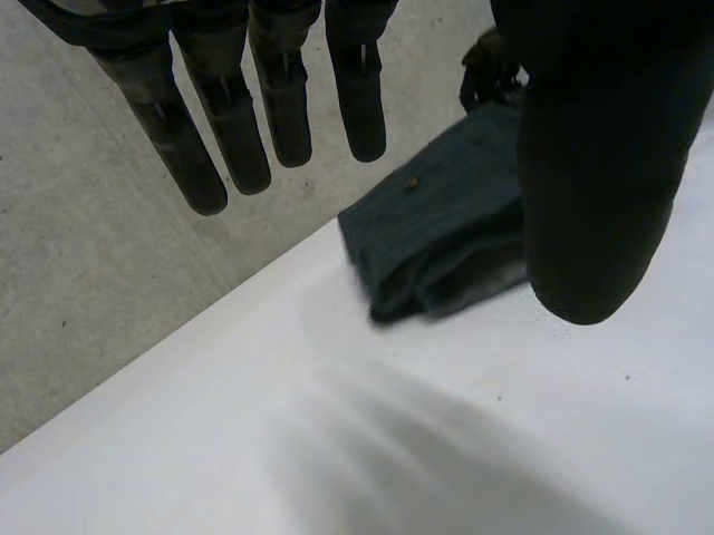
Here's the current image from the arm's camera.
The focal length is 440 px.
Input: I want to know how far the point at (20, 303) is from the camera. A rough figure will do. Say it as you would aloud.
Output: Twenty-three inches
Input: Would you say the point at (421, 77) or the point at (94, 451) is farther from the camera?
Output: The point at (421, 77)
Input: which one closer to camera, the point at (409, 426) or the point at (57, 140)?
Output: The point at (409, 426)
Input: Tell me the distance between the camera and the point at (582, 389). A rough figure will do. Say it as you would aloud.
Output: Eight inches
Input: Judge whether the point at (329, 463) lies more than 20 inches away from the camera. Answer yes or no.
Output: No
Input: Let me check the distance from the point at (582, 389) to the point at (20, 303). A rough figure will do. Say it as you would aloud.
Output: Twenty-six inches
